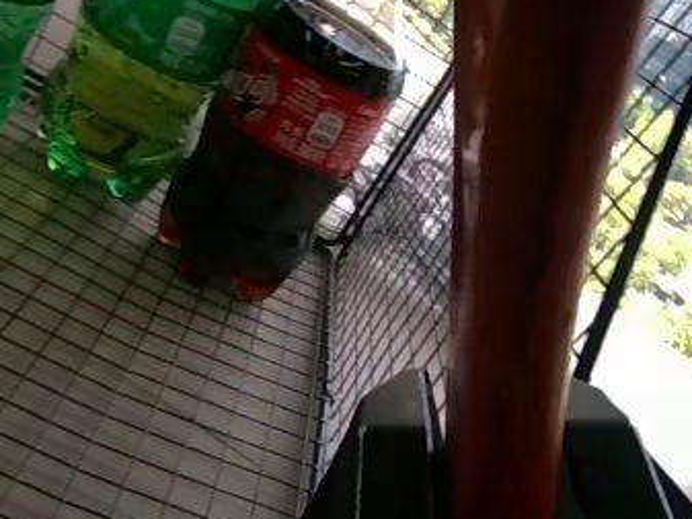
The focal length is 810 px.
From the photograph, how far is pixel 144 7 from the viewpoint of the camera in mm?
281

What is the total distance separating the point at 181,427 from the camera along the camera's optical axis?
0.26 meters

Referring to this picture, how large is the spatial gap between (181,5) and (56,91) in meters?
0.06

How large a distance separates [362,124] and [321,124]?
0.02 meters

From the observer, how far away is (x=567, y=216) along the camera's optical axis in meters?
0.05

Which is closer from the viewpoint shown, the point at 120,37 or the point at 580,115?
the point at 580,115

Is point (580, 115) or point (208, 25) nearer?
point (580, 115)

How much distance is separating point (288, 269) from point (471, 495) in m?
0.27

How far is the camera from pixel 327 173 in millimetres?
294

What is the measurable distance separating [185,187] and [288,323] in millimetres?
71

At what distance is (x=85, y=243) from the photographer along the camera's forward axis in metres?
0.31

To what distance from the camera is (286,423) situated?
0.934 feet

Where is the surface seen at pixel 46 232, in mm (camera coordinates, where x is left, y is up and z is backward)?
(108, 9, -300)

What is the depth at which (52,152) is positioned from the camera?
0.31m

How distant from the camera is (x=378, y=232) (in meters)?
0.38

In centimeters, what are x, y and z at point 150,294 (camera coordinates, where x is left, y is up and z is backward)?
(7.3, -1.4, -30.8)
